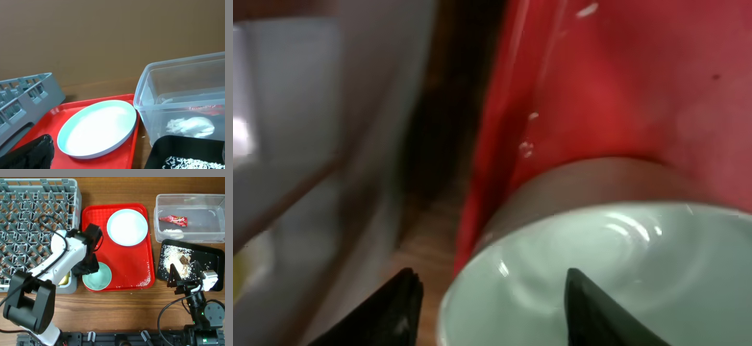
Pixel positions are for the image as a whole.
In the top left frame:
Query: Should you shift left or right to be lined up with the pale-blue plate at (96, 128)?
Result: I'm going with left.
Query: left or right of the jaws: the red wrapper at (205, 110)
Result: That's right.
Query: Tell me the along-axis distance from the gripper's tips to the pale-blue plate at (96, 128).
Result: Close to 26.0 centimetres.
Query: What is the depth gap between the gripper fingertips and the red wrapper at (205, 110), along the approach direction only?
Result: 14.2 centimetres ahead.
